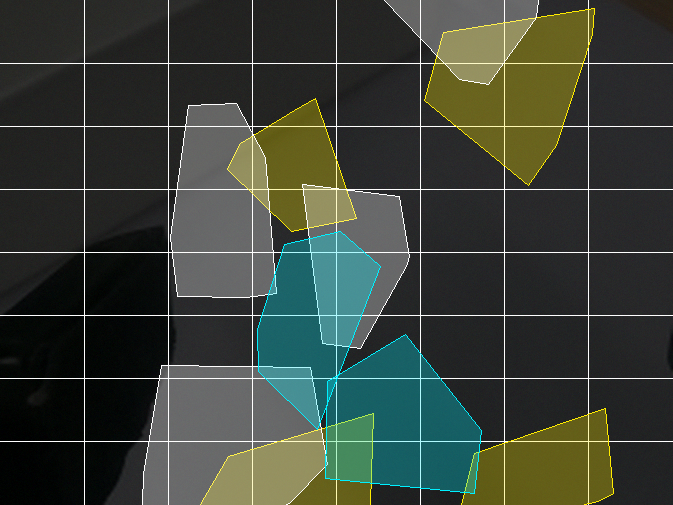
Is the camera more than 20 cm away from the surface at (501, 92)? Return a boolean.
True

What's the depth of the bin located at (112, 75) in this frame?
Somewhere near 21.1 cm.

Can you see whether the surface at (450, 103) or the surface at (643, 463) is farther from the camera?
The surface at (450, 103), it's more distant.

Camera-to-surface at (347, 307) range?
It's about 25.4 cm away.

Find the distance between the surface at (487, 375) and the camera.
It's 23.7 cm away.

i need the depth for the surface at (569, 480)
21.7 cm or so.

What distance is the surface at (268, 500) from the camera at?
Looks like 22.0 cm.

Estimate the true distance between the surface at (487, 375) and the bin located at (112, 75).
About 17.4 cm.

